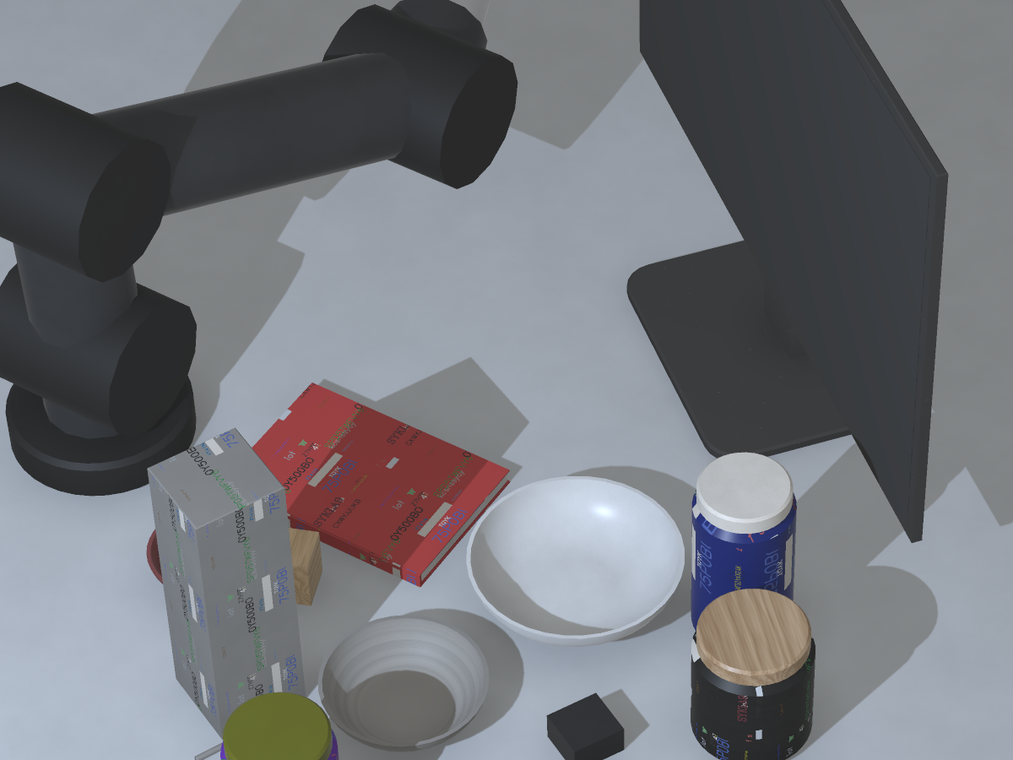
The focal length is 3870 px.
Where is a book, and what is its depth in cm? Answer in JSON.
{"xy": [376, 483], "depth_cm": 287.1}
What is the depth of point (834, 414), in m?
2.912
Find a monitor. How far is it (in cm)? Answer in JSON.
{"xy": [812, 246], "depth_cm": 278.8}
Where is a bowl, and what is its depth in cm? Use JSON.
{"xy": [575, 560], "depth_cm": 282.4}
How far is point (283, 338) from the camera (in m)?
3.000
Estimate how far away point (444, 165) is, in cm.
292.0
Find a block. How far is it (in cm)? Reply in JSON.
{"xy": [586, 730], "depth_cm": 268.7}
